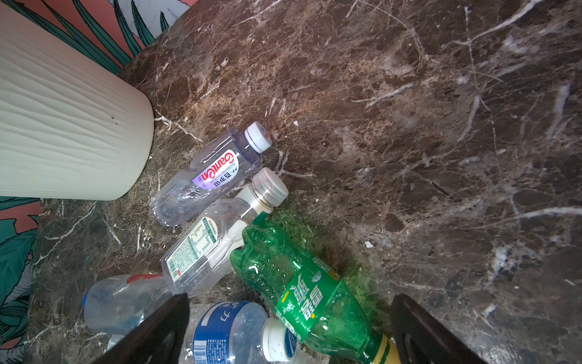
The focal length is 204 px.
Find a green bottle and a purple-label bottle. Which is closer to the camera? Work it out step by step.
Green bottle: pixel (296, 284), depth ≈ 16.6 cm
Purple-label bottle: pixel (213, 169), depth ≈ 23.4 cm
Compare the depths: 16.6 < 23.4
Answer: green bottle
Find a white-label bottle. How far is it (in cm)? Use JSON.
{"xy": [202, 248], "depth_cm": 21.2}
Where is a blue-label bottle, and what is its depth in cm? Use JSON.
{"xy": [226, 330], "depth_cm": 18.7}
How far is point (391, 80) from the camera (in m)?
0.22
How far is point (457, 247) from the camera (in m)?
0.17
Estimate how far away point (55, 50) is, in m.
0.28
